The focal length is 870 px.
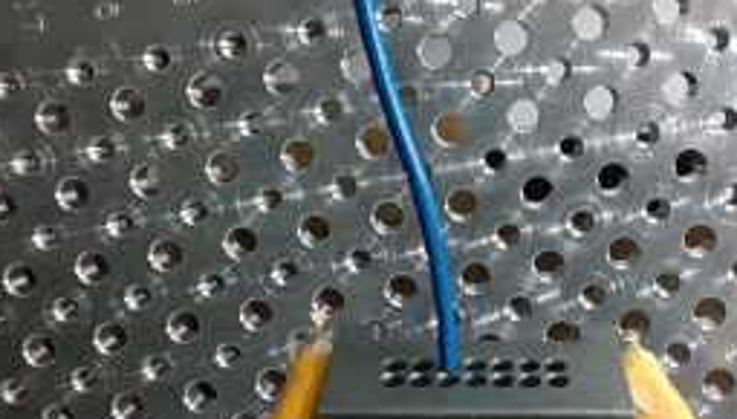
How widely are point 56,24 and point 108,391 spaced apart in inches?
3.84

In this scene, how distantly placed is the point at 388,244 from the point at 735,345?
9.7 cm

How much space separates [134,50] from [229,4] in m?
0.027

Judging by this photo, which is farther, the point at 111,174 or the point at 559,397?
the point at 111,174

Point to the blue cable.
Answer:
(403, 128)

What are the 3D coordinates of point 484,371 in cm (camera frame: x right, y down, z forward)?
(1.6, 2.2, 11.6)

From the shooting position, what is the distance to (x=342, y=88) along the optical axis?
0.227 m

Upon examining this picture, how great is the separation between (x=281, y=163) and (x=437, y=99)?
0.044 meters

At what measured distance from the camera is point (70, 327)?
24.5 cm

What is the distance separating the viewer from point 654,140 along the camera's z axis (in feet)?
0.720

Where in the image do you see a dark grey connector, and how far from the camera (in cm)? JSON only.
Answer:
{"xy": [475, 400], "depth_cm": 11.0}

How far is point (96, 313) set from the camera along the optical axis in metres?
0.243

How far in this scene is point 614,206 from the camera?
0.223 m

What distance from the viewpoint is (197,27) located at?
0.229 metres

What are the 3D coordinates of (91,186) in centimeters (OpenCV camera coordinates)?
(-7.2, -0.6, 23.8)

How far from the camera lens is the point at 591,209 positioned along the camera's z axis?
8.80 inches

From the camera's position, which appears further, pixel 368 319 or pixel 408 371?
pixel 368 319

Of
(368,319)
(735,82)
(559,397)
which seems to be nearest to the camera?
(559,397)

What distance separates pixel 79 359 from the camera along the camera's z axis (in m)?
0.246
